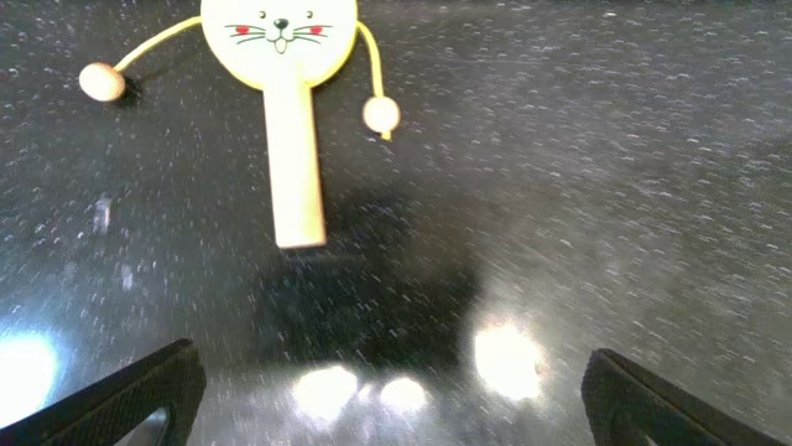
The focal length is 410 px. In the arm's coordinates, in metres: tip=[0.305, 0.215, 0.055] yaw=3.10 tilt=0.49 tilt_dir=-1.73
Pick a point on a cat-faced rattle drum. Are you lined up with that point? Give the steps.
Cat-faced rattle drum: at (260, 48)
Spot straight below the gripper: (388, 309)
Gap right in the image ≈ -0.047 m
Gap up in the image ≈ 0.091 m
Image right, in the arm's axes = (cos(yaw), sin(yaw)) = (cos(3.10), sin(3.10)) = (-0.999, 0.042)
Image up, in the arm's axes = (-sin(yaw), cos(yaw)) = (-0.042, -0.999)
Move = gap right × image right + gap up × image up = -0.047 × (-0.999, 0.042) + 0.091 × (-0.042, -0.999) = (0.043, -0.093) m
Goal = tip + move = (0.305, 0.215) + (0.043, -0.093) = (0.348, 0.122) m
Length of the move = √(0.043² + (-0.093)²) = 0.102 m
Lined up (within 0.02 m)? 0.102 ≥ 0.02, so no
